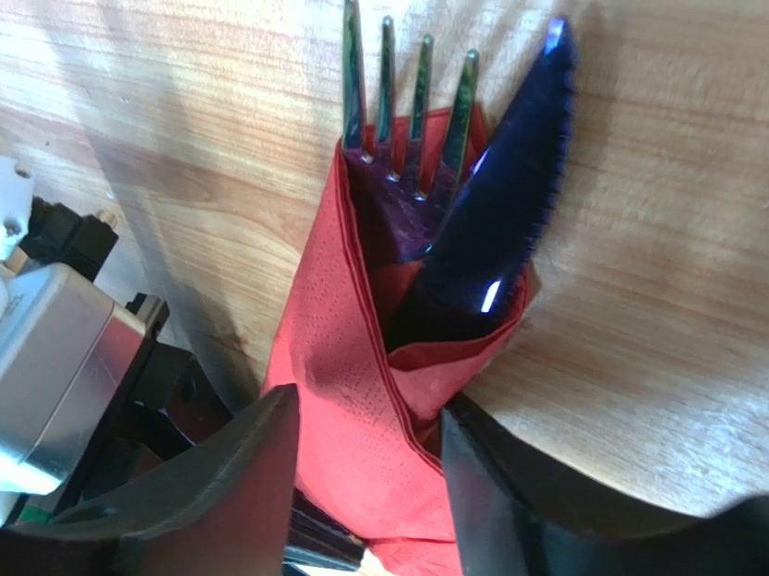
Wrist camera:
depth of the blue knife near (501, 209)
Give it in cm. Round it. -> 10
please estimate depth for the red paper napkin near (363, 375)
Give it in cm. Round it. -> 13
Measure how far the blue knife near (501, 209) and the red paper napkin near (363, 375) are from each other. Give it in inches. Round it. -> 2
